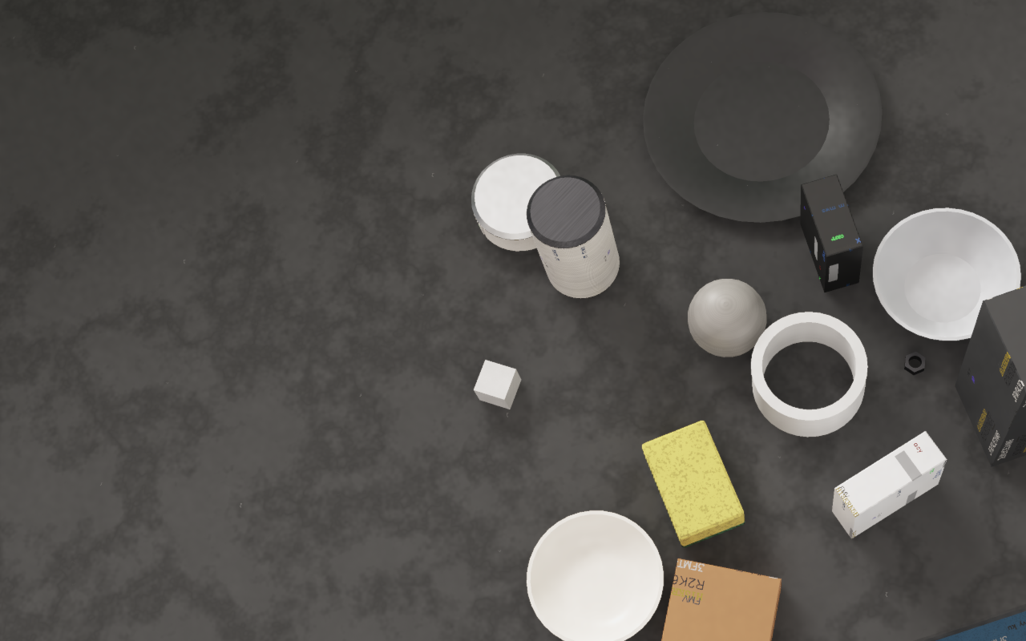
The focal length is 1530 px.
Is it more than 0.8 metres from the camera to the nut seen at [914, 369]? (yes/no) yes
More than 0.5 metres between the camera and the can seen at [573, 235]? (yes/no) yes
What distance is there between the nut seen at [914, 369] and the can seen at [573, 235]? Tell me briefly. ~0.31 metres
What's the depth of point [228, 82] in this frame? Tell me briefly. It's 1.50 metres away.
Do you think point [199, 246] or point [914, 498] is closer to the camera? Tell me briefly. Point [914, 498], by the look of it.
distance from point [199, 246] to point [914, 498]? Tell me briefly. About 0.69 metres apart.
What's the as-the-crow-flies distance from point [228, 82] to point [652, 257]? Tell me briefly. About 0.46 metres apart.
